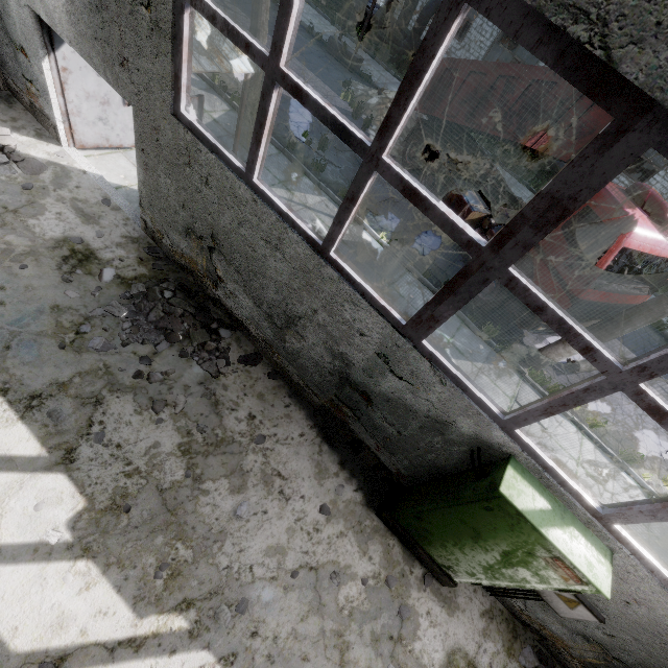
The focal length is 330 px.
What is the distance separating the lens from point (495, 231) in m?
9.20

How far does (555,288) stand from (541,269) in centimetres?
56

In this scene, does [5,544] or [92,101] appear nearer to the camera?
[5,544]

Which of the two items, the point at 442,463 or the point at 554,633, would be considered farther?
the point at 554,633

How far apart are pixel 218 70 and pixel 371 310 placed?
4002 millimetres

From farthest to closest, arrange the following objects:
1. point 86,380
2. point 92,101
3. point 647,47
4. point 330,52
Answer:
point 330,52, point 92,101, point 86,380, point 647,47

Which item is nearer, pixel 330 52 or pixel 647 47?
pixel 647 47

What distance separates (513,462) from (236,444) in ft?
11.9

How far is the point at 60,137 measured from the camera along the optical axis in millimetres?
6379

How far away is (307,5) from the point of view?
717 inches

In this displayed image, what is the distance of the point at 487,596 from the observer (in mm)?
5199

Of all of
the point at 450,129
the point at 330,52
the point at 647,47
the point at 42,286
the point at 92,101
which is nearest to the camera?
the point at 647,47

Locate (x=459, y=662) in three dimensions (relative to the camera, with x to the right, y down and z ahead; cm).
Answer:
(172, 450, 458)

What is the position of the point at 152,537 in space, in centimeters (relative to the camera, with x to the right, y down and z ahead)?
(-217, 243, 400)

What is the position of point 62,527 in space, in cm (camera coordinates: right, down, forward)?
(-305, 217, 374)

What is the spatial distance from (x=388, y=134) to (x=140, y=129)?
3.94 m

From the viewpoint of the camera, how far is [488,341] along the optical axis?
340 inches

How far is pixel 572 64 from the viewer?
1939 mm

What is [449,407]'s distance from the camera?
381cm

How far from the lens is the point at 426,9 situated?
653 inches

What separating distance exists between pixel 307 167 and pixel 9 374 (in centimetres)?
839

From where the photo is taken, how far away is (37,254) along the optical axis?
17.2ft

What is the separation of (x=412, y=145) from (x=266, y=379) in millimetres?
10387
